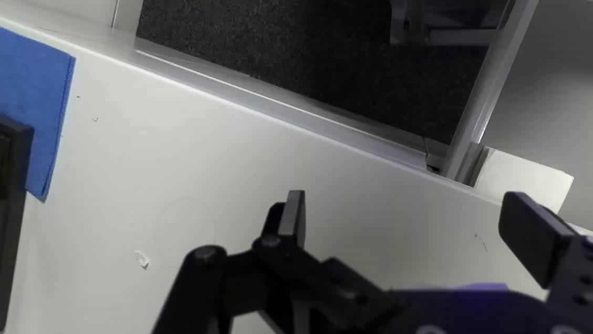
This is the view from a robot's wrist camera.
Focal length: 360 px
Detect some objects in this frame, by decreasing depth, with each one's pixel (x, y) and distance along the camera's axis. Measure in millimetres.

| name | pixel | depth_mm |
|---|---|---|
| white paper | [501, 172] | 479 |
| blue cloth | [35, 77] | 466 |

